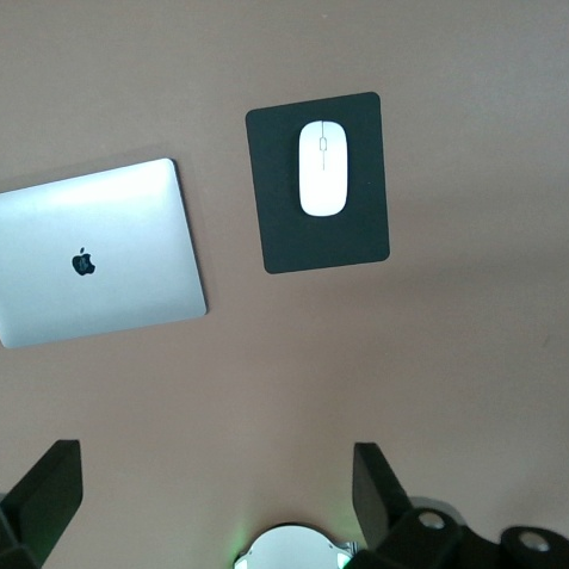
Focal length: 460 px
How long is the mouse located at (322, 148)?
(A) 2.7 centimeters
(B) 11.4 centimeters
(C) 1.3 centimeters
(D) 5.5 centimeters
(B)
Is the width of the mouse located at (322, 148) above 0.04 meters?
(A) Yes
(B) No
(A)
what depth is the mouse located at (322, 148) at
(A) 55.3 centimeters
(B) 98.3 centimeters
(A)
